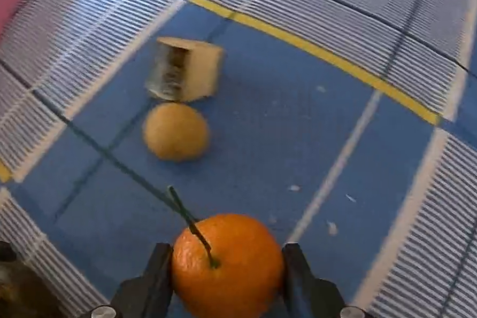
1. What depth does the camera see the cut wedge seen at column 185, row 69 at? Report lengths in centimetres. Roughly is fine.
14 centimetres.
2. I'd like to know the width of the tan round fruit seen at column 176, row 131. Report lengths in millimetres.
29 millimetres.
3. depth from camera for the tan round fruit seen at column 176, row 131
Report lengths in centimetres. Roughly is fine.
14 centimetres.
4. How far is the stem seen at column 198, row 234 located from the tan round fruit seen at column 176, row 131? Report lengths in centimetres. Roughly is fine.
5 centimetres.
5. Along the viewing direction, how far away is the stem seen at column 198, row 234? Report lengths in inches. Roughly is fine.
4 inches.
